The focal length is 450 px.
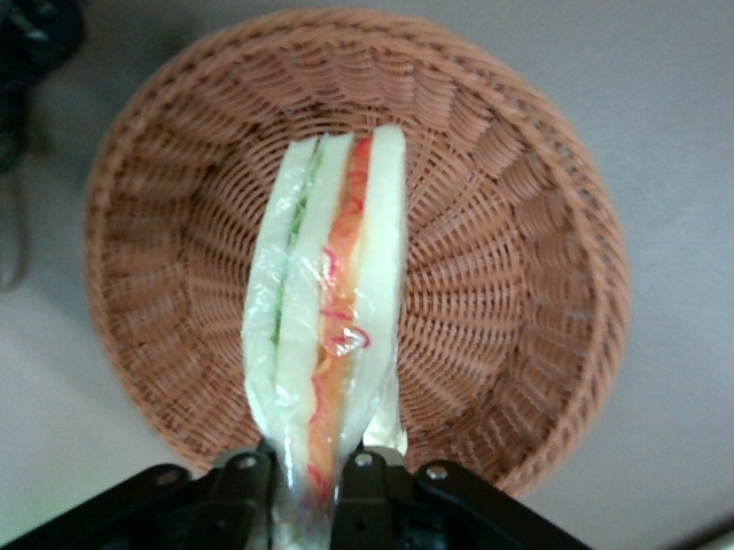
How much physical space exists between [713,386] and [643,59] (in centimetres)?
19.2

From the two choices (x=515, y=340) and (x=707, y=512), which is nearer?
(x=515, y=340)

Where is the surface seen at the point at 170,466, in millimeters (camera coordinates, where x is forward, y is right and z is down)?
(112, -51, 47)

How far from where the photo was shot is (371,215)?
0.454 ft

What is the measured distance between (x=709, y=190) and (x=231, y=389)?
0.31 metres

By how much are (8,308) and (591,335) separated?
16.20 inches

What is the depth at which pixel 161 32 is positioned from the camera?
25.6 centimetres

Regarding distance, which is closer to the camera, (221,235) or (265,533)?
(265,533)

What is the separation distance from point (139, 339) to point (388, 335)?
0.21m

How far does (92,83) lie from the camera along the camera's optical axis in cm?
27.4

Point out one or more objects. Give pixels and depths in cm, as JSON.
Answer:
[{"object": "round reddish-brown wicker basket", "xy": [515, 276], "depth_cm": 25.3}]

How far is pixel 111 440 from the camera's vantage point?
37.3 centimetres

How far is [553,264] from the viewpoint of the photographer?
22.7 centimetres

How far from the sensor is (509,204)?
0.24 m

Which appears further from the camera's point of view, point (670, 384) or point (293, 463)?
point (670, 384)

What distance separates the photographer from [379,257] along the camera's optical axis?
133 mm

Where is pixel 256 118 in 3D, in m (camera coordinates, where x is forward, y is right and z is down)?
(0.243, -0.062, -0.089)

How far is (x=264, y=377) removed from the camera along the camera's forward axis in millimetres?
126
